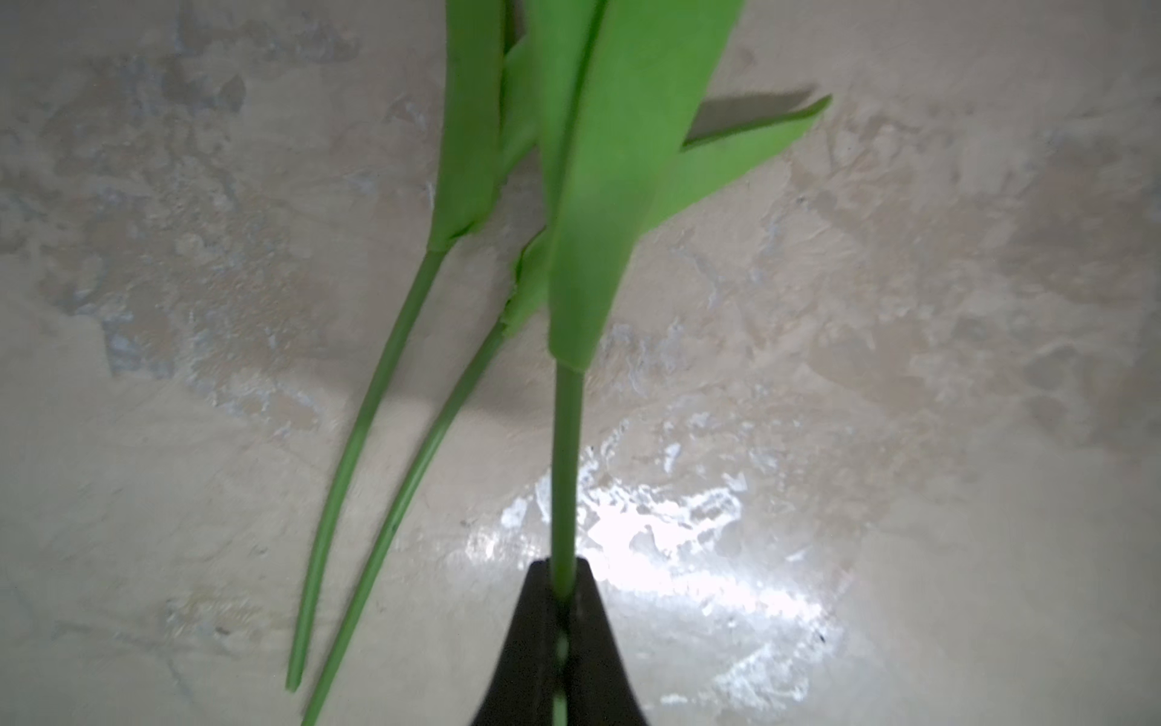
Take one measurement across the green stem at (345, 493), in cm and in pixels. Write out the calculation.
Physical span ≈ 14.6 cm
Endpoints: (289, 662), (428, 251)
Span in pixels = √((428 - 289)² + (662 - 251)²) = 434 px
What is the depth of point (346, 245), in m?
0.12
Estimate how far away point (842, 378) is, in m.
0.13
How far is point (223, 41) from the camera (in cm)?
11.8
